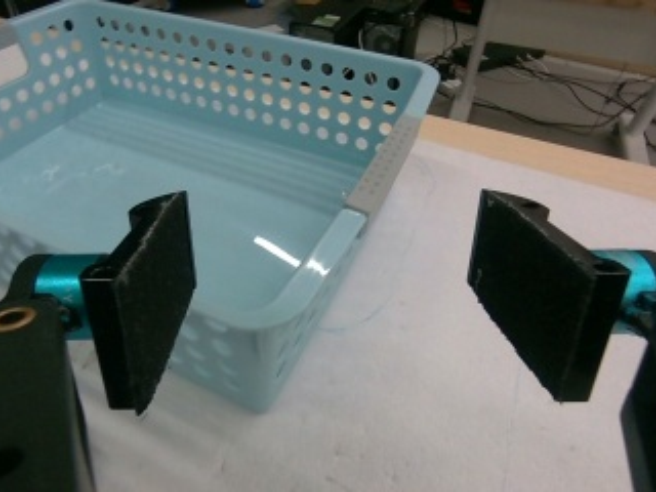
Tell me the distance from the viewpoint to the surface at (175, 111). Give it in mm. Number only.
361
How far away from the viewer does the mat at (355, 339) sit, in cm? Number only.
22.7
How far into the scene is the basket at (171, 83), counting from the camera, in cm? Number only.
34.5
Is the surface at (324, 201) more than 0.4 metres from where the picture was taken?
No
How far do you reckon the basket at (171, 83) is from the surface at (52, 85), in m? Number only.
0.092
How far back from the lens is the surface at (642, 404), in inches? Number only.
2.9
